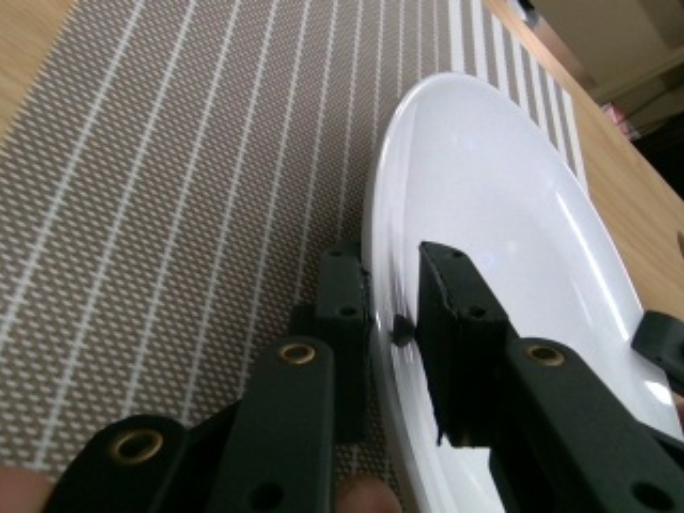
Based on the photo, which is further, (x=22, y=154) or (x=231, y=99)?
(x=231, y=99)

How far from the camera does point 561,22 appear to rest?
1.683 m

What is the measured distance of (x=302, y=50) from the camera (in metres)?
0.167

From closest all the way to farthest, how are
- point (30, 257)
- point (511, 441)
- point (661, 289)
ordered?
point (511, 441) → point (30, 257) → point (661, 289)

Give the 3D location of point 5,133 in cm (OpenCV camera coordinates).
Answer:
(-7.1, -2.6, 9.8)

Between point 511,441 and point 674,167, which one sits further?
point 674,167

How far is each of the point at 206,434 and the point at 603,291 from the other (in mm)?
218

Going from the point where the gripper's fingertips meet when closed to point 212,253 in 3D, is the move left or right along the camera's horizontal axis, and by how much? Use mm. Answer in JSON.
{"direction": "left", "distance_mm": 45}

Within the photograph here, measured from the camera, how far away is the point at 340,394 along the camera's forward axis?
0.256 feet

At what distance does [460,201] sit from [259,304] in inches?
3.80

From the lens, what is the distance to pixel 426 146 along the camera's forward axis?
0.167 meters

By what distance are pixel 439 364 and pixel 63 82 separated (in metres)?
0.105

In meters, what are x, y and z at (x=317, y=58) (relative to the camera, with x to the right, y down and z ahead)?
(-0.009, -0.073, 0.171)

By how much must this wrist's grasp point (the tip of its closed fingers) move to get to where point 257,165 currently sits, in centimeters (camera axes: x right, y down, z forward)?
(-3.7, -3.4, 2.5)

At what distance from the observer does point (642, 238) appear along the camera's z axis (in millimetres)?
374

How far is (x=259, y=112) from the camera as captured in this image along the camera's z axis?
5.71 inches

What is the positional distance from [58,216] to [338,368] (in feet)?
0.228

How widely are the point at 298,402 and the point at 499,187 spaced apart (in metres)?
0.169

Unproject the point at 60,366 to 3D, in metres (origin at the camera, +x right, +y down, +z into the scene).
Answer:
(-0.055, 0.022, 0.092)

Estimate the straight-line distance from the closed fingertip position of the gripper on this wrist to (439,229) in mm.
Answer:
64

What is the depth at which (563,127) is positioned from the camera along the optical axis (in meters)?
0.327

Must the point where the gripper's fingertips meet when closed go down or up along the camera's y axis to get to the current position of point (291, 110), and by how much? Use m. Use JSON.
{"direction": "up", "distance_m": 0.056}

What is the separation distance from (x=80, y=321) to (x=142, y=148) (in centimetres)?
4.5

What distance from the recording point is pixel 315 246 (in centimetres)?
14.4

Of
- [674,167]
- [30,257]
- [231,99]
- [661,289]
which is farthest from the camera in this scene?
[674,167]

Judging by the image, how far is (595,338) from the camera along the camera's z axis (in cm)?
21.3

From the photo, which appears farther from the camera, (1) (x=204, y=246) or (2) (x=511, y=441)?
(1) (x=204, y=246)
